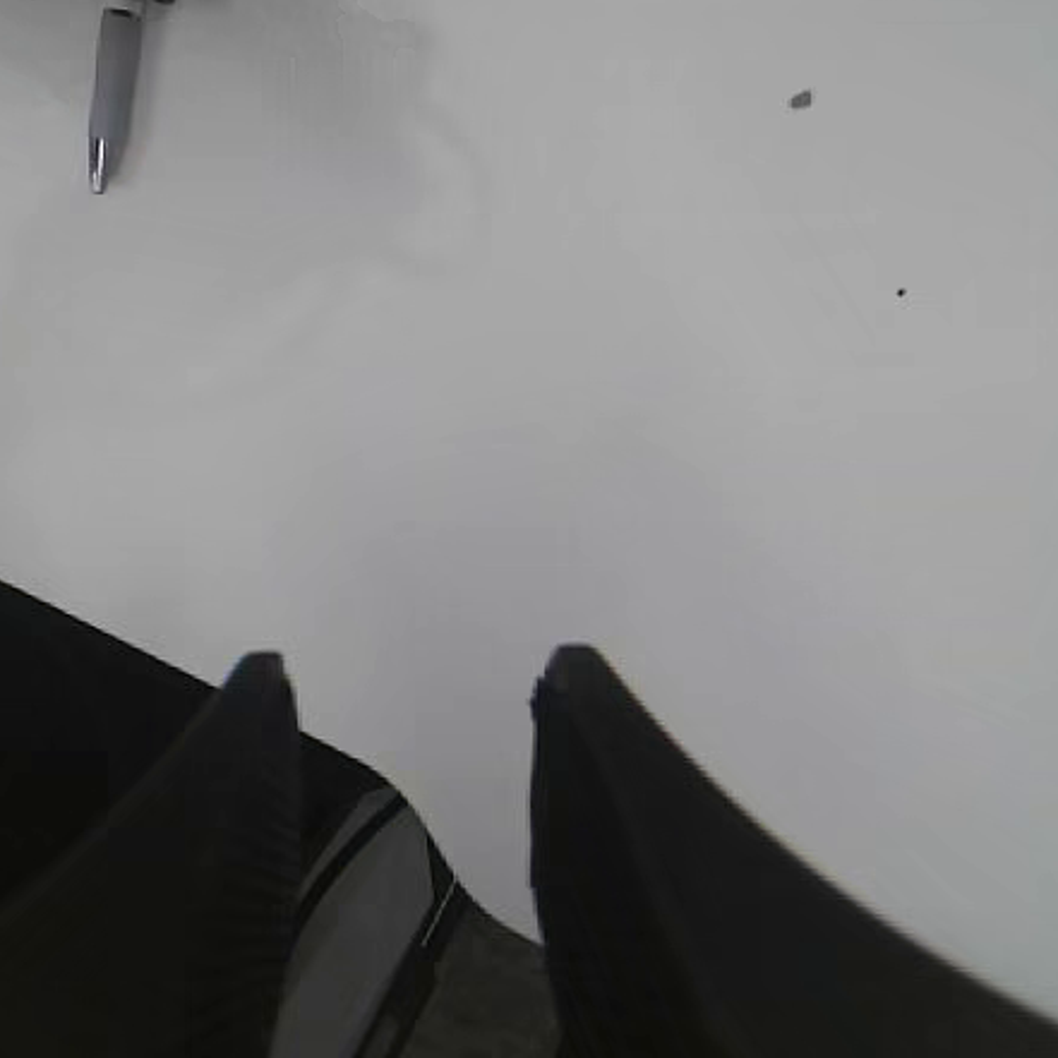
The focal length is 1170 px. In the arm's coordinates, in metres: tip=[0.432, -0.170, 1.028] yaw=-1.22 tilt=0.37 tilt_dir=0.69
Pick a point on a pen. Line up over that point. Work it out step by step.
Pen: pixel (109, 101)
Going straight down, the gripper lands at: (495, 460)
Offset right in the picture ≈ -0.119 m
Offset up in the picture ≈ 0.111 m
Picture right, in the arm's axes = (cos(yaw), sin(yaw)) = (cos(-1.22), sin(-1.22)) = (0.344, -0.939)
Picture up, in the arm's axes = (-sin(yaw), cos(yaw)) = (0.939, 0.344)
Move = offset right × picture right + offset up × picture up = -0.119 × (0.344, -0.939) + 0.111 × (0.939, 0.344) = (0.063, 0.150) m
New position = tip + move = (0.432, -0.170) + (0.063, 0.150) = (0.495, -0.020) m
Length of the move = √(0.063² + 0.150²) = 0.163 m
Lined up to begin with (within 0.02 m)? 0.163 ≥ 0.02, so no
